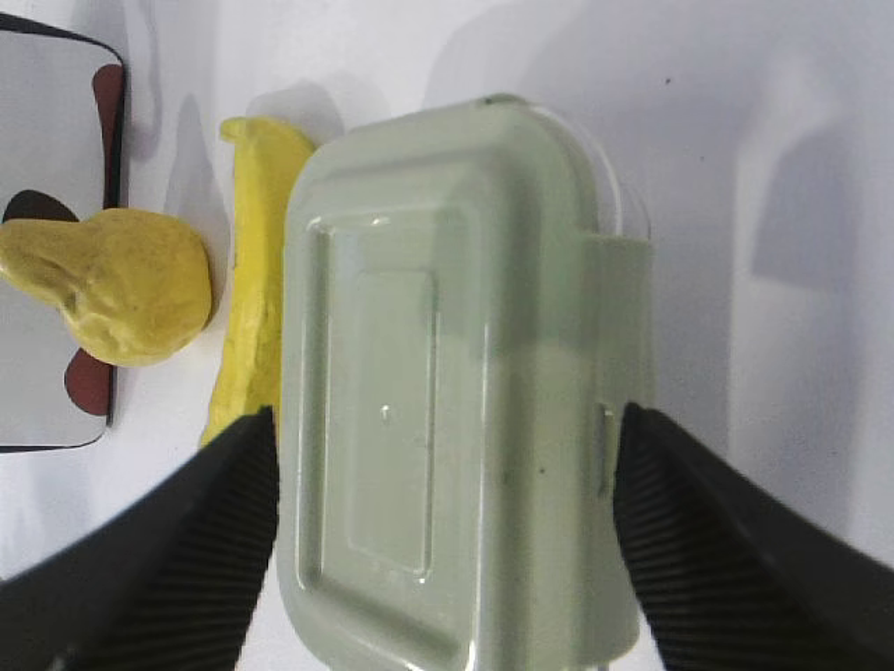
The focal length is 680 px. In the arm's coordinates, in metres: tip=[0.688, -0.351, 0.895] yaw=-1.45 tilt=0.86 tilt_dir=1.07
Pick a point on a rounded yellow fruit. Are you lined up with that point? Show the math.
Rounded yellow fruit: pixel (126, 278)
Going straight down, the gripper lands at: (514, 438)
Gap right in the picture: about -0.223 m
Gap up in the picture: about 0.044 m
Picture right, in the arm's axes = (cos(yaw), sin(yaw)) = (cos(-1.45), sin(-1.45)) = (0.121, -0.993)
Picture up, in the arm's axes = (-sin(yaw), cos(yaw)) = (0.993, 0.121)
Move = gap right * picture right + gap up * picture up = -0.223 * (0.121, -0.993) + 0.044 * (0.993, 0.121) = (0.017, 0.227) m
Goal = tip + move = (0.688, -0.351) + (0.017, 0.227) = (0.705, -0.124) m
Length of the move = sqrt(0.017^2 + 0.227^2) = 0.228 m
Lined up (within 0.02 m)? 0.228 >= 0.02, so no
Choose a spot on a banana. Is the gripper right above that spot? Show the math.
Banana: pixel (271, 147)
Going straight down, the gripper lands at: (514, 438)
Gap right in the picture: about -0.138 m
Gap up in the picture: about 0.090 m
Picture right, in the arm's axes = (cos(yaw), sin(yaw)) = (cos(-1.45), sin(-1.45)) = (0.121, -0.993)
Picture up, in the arm's axes = (-sin(yaw), cos(yaw)) = (0.993, 0.121)
Move = gap right * picture right + gap up * picture up = -0.138 * (0.121, -0.993) + 0.090 * (0.993, 0.121) = (0.073, 0.148) m
Goal = tip + move = (0.688, -0.351) + (0.073, 0.148) = (0.761, -0.203) m
Length of the move = sqrt(0.073^2 + 0.148^2) = 0.165 m
Lined up (within 0.02 m)? 0.165 >= 0.02, so no
